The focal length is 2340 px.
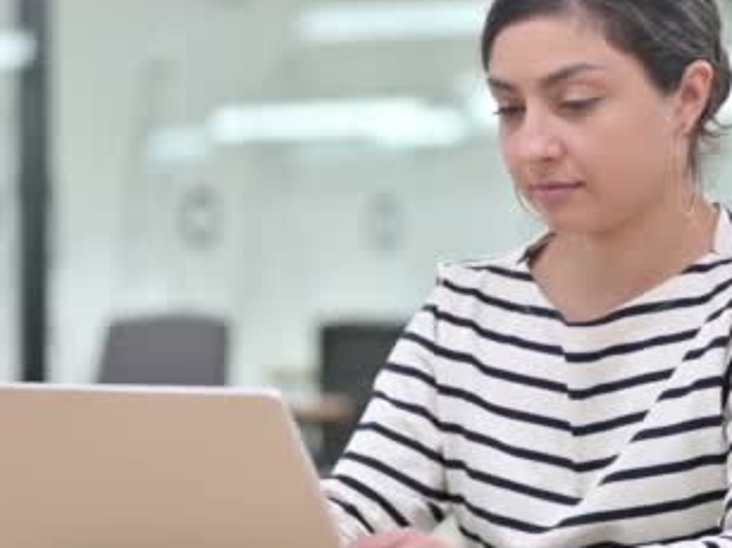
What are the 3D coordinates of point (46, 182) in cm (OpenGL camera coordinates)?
(-105, 30, -770)

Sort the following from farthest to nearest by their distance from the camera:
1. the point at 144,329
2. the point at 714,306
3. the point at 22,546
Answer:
1. the point at 144,329
2. the point at 714,306
3. the point at 22,546

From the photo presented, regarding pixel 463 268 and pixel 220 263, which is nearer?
pixel 463 268

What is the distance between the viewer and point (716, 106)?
7.02 ft

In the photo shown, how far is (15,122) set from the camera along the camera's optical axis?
7620 millimetres

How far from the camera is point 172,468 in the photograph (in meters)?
1.55

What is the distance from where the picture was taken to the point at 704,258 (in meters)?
2.08

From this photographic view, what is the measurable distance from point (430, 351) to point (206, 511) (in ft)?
2.25

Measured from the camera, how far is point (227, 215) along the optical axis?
25.0ft

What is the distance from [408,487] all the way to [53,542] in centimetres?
56

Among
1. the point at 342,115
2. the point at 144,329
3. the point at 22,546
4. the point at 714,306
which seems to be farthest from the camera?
the point at 342,115

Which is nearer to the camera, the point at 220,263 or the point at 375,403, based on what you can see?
the point at 375,403

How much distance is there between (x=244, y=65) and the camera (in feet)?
24.9

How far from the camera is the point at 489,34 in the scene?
6.75 ft

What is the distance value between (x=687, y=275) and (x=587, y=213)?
0.12 meters

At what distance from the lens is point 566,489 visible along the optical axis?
205 centimetres

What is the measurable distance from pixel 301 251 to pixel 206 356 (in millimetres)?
1947

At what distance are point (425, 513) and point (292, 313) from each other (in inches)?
212

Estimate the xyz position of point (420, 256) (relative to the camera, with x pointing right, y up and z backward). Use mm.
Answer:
(169, 55, -7199)

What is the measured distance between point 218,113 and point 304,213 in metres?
0.46

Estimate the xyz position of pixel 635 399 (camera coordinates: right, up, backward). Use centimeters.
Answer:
(23, -11, -203)

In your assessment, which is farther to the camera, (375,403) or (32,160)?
(32,160)

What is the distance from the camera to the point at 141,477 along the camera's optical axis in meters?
1.58
